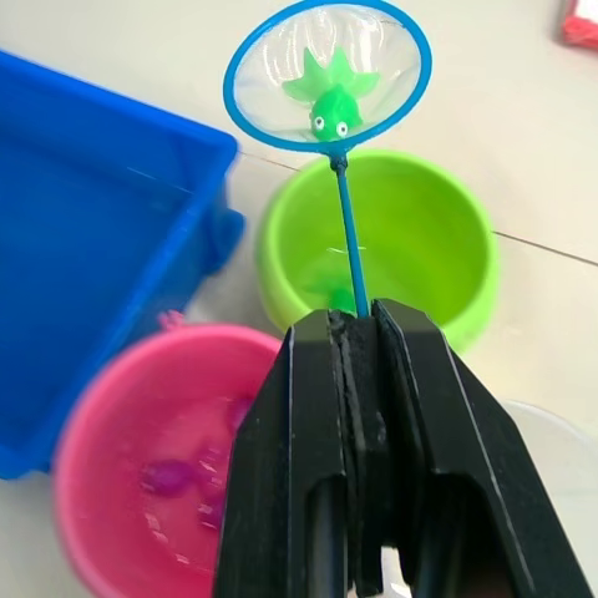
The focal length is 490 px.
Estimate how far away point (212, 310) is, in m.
0.286
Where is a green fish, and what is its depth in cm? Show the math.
Pixel: (333, 87)
Edges: (310, 123), (348, 63)
Size in pixels = sqrt((348 - 310)^2 + (123 - 63)^2) = 71 px
Real size ≈ 2.7 cm
Distance = focal length * real size / size in pixels = 490 * 2.7 / 71 = 18.6 cm
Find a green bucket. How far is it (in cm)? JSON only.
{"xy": [424, 233], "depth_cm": 27.3}
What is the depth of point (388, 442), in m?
0.063
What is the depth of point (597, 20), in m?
0.419
